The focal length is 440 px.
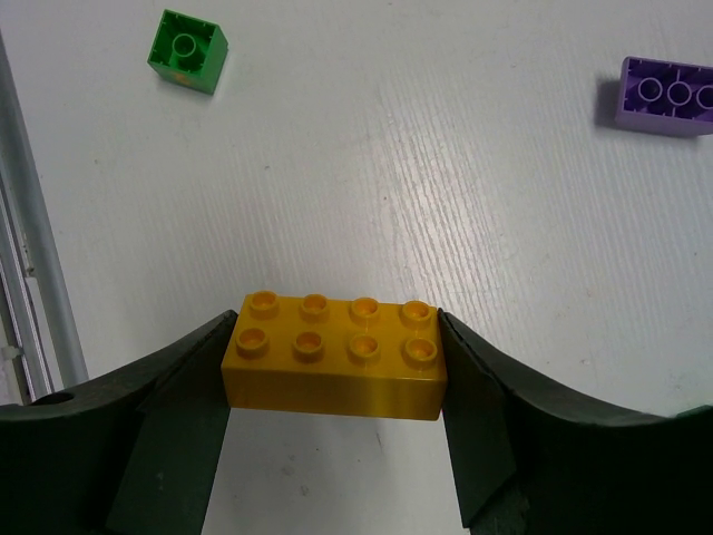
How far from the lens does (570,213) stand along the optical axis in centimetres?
25.6

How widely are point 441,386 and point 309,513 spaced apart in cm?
17.8

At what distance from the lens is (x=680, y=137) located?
0.26m

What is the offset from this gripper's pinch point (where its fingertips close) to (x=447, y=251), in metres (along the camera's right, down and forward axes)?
(0.059, -0.030, 0.107)

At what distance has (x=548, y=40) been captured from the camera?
259mm

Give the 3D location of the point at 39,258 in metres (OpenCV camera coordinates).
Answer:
(-0.200, -0.010, 0.271)

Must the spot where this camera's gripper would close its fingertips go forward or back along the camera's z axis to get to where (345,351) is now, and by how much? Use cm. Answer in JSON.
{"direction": "back", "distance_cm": 2.4}

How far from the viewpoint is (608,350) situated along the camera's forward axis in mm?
255

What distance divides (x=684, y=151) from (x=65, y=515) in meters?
0.33

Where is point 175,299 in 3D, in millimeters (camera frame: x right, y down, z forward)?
(-107, 15, 256)

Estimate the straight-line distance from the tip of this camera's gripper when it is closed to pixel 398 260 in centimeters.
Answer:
11.4

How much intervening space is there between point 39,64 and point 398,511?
0.34 meters

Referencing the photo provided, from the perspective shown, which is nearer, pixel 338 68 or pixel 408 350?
pixel 408 350

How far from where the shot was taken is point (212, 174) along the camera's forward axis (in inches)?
10.16

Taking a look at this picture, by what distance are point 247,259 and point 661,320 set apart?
0.25 m

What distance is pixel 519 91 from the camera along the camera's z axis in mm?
258

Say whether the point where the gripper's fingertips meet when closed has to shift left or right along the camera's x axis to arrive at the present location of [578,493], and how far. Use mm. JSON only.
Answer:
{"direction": "right", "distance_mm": 37}

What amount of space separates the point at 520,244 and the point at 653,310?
0.288 feet

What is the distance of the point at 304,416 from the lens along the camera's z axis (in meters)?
0.25

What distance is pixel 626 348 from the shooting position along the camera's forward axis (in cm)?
25.5

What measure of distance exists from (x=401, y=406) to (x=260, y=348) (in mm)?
44

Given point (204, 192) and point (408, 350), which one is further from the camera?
point (204, 192)

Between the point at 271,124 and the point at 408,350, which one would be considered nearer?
the point at 408,350

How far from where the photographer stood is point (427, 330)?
13.4 centimetres

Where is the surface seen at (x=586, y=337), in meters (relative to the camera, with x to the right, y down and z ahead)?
(0.135, 0.037, 0.255)
